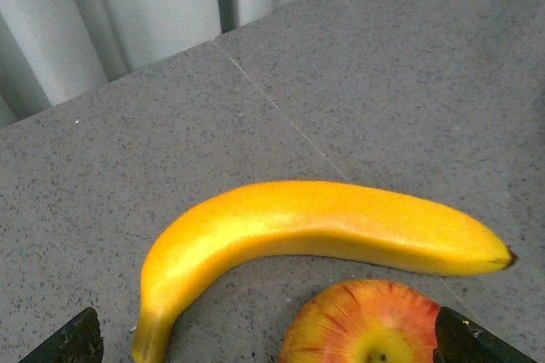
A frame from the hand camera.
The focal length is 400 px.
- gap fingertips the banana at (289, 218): 10.4 cm
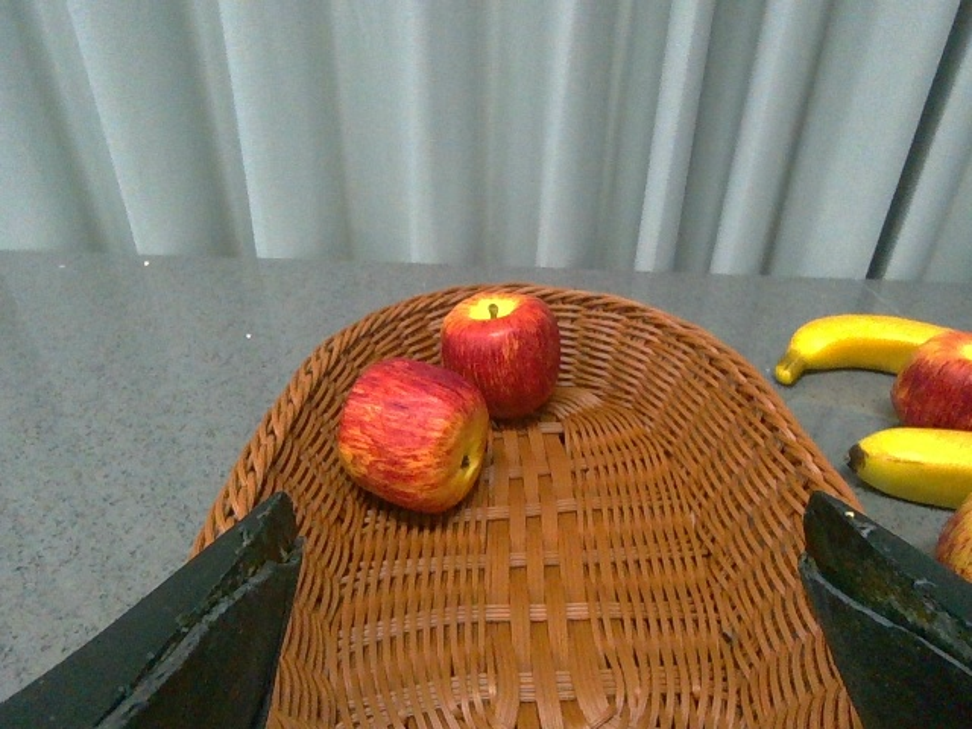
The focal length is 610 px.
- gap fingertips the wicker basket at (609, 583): 18.0 cm
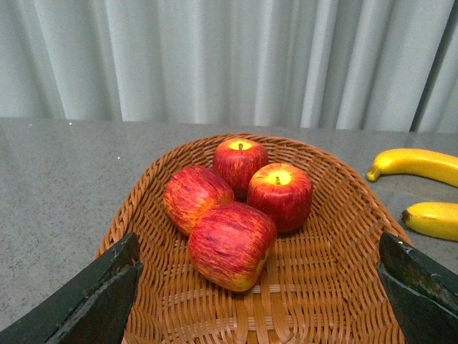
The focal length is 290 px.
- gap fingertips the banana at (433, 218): 30.4 cm
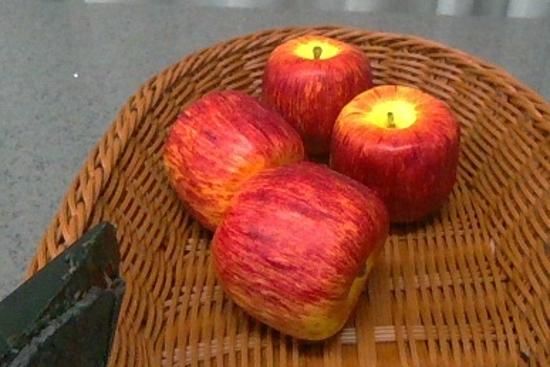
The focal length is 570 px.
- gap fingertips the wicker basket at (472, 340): 17.9 cm
